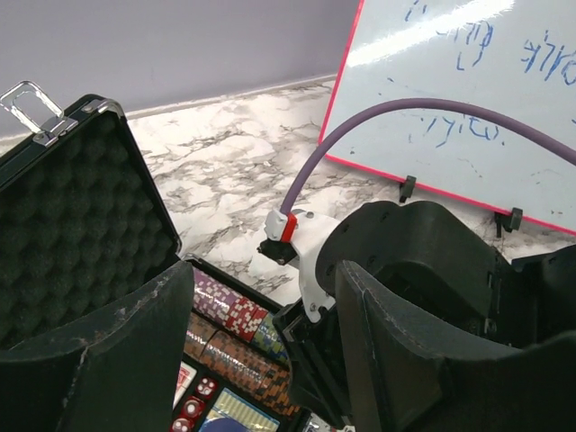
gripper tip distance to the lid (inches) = 9.0
